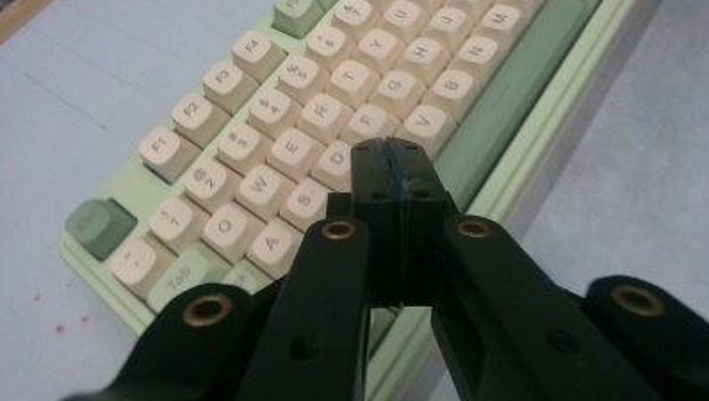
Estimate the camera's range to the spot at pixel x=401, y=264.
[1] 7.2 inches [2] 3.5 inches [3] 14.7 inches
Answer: 2
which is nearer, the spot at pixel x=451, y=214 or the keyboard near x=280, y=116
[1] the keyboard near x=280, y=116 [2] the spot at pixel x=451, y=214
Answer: 2
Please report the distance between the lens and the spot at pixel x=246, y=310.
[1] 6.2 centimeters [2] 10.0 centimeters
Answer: 1
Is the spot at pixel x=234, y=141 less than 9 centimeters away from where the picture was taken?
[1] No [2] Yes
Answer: 1
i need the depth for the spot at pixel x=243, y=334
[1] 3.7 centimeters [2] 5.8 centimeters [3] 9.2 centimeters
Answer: 2
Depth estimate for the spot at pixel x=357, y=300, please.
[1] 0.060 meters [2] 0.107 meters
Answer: 1
